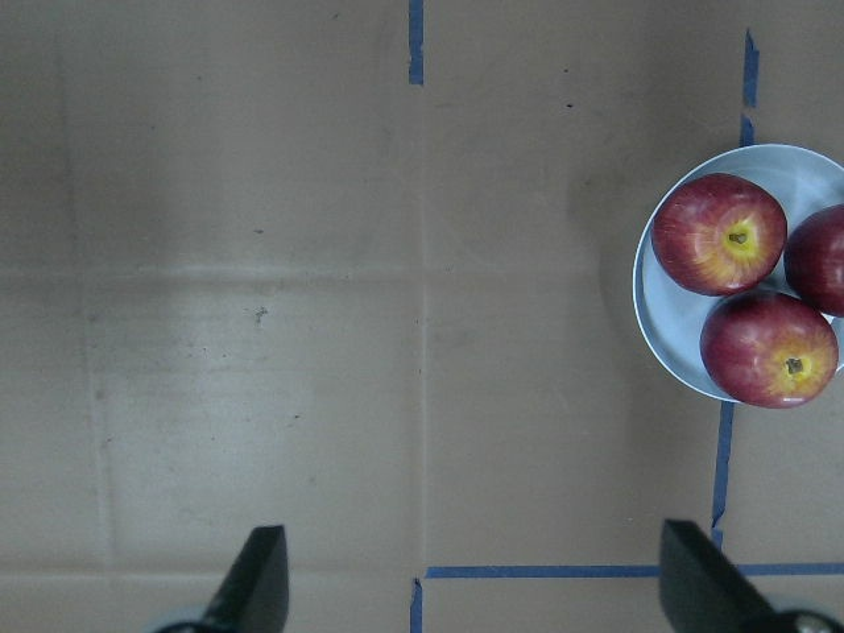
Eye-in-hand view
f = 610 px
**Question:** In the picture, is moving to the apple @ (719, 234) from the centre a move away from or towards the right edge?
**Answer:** Towards.

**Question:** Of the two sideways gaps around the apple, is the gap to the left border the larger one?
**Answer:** Yes.

